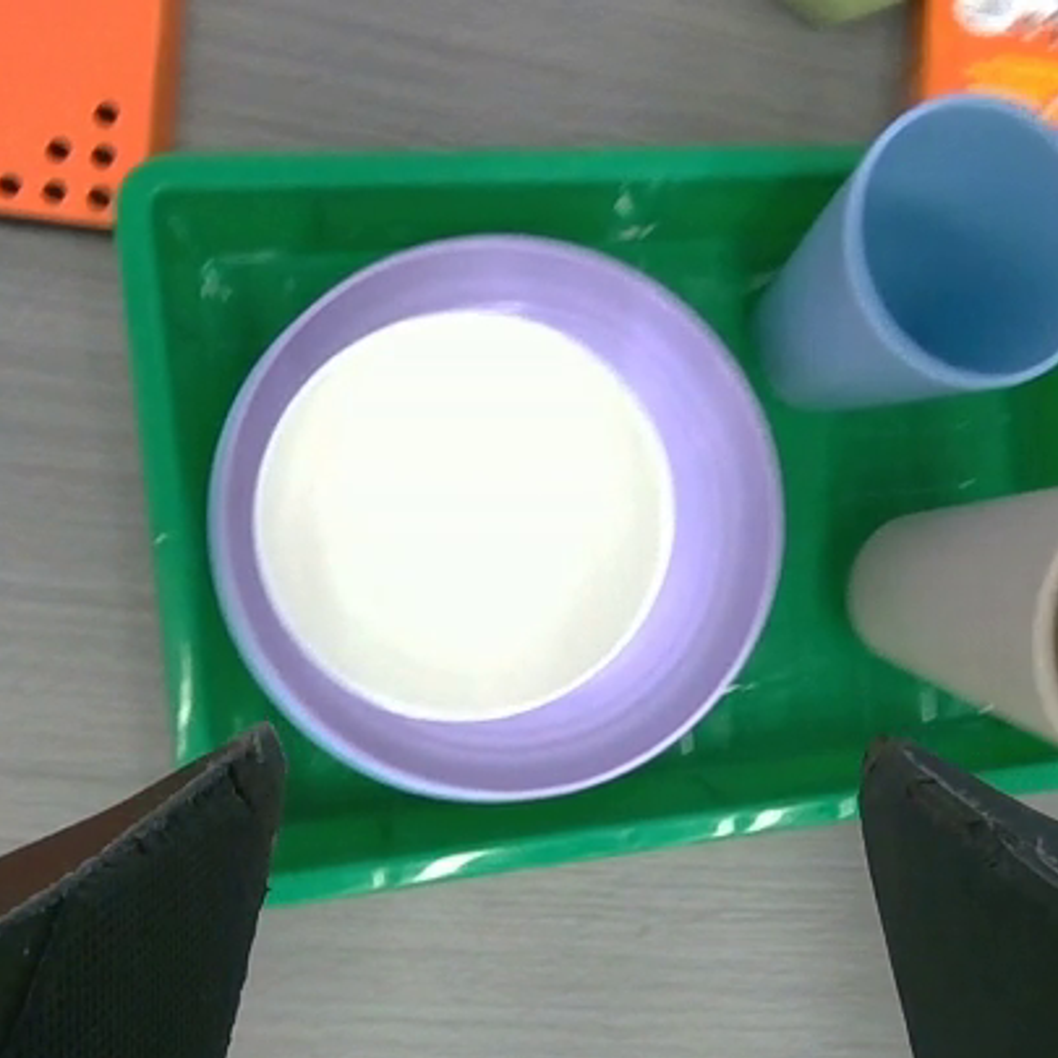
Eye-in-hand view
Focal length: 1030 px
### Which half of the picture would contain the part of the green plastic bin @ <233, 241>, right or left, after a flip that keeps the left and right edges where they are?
left

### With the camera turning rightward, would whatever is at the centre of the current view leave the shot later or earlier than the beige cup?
earlier

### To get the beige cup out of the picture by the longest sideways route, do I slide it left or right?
left

